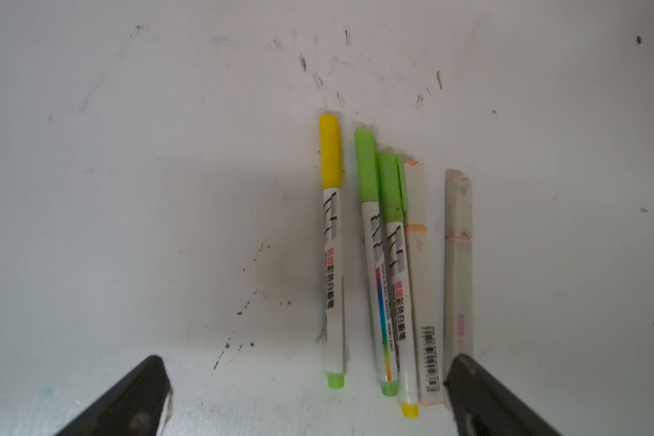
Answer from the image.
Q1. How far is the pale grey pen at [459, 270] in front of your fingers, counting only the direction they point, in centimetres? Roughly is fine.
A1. 8 cm

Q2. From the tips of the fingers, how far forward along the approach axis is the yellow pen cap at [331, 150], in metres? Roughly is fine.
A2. 0.10 m

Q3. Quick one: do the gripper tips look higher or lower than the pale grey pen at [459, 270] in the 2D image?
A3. lower

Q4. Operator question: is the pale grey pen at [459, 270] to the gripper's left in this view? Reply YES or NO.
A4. NO

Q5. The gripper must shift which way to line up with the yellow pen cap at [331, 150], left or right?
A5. right

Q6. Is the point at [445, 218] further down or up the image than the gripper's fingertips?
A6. up

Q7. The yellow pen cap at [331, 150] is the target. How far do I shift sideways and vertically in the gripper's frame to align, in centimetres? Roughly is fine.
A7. right: 2 cm, up: 4 cm

